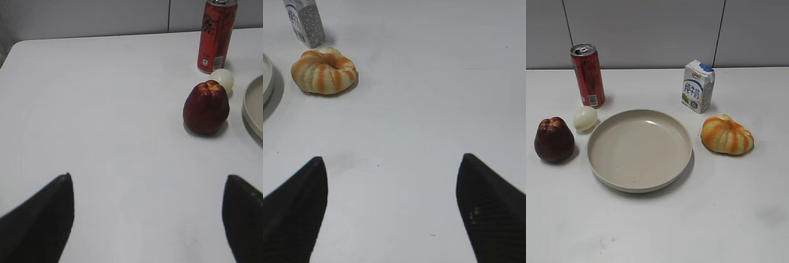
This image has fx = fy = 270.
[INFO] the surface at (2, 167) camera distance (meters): 0.425
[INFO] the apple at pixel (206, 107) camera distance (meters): 0.412
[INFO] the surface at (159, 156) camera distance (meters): 0.426
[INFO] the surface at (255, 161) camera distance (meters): 0.412
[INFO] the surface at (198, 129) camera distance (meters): 0.441
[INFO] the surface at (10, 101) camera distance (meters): 0.530
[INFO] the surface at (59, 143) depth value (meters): 0.453
